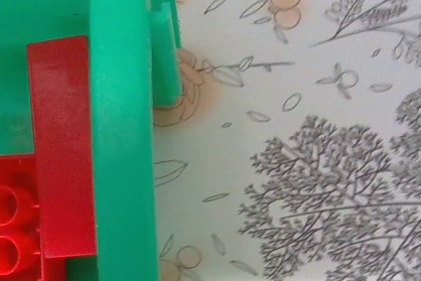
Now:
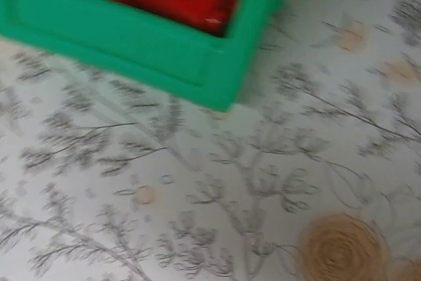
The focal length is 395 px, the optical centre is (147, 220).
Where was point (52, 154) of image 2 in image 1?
out of view
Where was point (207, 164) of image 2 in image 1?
out of view
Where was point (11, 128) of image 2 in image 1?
out of view
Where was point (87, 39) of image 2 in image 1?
out of view
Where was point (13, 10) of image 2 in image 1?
out of view
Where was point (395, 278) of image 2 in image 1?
out of view
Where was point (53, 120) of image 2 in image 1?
out of view
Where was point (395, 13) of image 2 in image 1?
out of view
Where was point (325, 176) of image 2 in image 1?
out of view
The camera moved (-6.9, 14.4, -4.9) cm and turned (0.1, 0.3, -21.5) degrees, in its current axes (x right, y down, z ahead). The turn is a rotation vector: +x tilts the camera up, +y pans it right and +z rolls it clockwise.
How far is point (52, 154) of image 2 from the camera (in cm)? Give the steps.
In image 1: out of view, so can't triangulate
Estimated depth ≈ 20.5 cm
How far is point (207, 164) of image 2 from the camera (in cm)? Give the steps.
In image 1: out of view, so can't triangulate
Estimated depth ≈ 19.4 cm
